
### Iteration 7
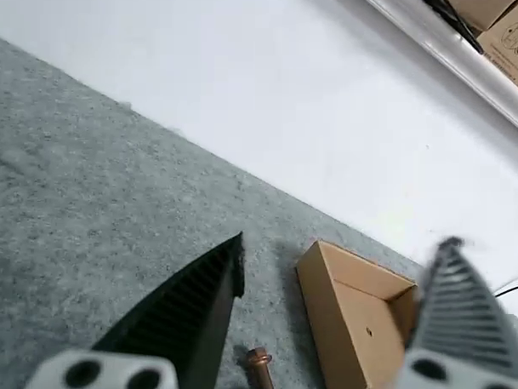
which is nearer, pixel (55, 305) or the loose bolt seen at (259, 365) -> Pixel (55, 305)
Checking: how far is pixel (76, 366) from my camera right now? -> About 0.075 m
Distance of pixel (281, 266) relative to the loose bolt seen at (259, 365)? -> About 0.133 m
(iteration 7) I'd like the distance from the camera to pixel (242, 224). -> About 0.408 m

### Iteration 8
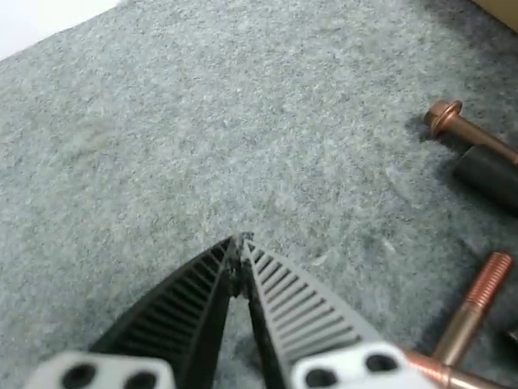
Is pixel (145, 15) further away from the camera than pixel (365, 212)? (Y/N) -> Y
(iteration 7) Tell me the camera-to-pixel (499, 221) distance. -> About 0.568 m
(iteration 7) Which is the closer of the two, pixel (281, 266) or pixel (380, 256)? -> Pixel (281, 266)
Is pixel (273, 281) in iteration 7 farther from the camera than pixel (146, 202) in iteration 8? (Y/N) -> Y
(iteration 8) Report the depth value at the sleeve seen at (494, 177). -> About 0.168 m
